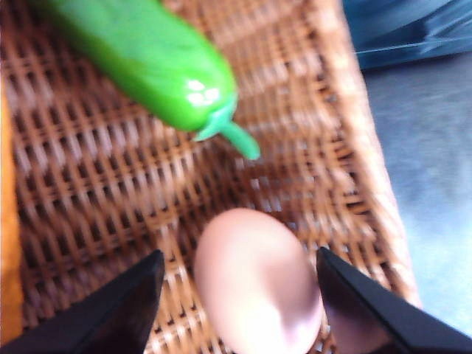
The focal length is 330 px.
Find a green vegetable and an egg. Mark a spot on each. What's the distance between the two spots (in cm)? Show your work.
Green vegetable: pixel (148, 60), depth: about 10.2 cm
Egg: pixel (258, 283), depth: about 11.3 cm
Difference in the image plane: about 7.9 cm
Depth difference = 11.3 - 10.2 = 1.1 cm
Total distance = sqrt(difference in the image plane^2 + depth difference^2) = sqrt(7.9^2 + 1.1^2) = 8.0 cm
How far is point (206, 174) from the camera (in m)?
0.15
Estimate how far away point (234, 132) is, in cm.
11.7
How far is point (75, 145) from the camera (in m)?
0.12
